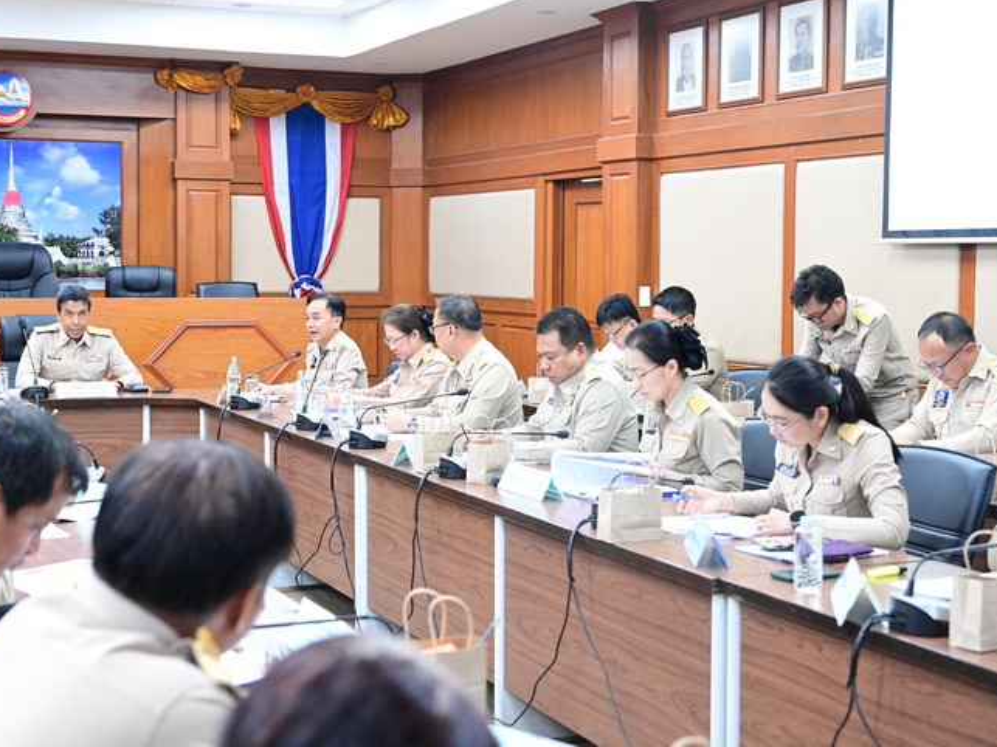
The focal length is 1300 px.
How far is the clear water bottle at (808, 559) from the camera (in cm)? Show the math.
Opposite edges: (809, 517), (808, 594)
Actual span ≈ 15.1 cm
Span in pixels = √((809 - 808)² + (594 - 517)²) = 77 px
Distance from the camera = focal length × actual span / span in pixels = 1300 × 15.1 / 77 = 254.9 cm
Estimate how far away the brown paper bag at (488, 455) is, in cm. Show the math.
Opposite edges: (488, 433), (488, 484)
Actual span ≈ 15.1 cm
Span in pixels = 484 - 433 = 51 px
Distance from the camera = focal length × actual span / span in pixels = 1300 × 15.1 / 51 = 384.9 cm
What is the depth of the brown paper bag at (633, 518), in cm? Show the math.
Opposite edges: (597, 514), (662, 514)
Actual span ≈ 15.4 cm
Span in pixels = 662 - 597 = 65 px
Distance from the camera = focal length × actual span / span in pixels = 1300 × 15.4 / 65 = 308.0 cm
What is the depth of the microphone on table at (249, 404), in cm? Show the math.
Opposite edges: (296, 350), (238, 409)
Actual span ≈ 37.5 cm
Span in pixels = √((296 - 238)² + (409 - 350)²) = 83 px
Distance from the camera = focal length × actual span / span in pixels = 1300 × 37.5 / 83 = 587.3 cm
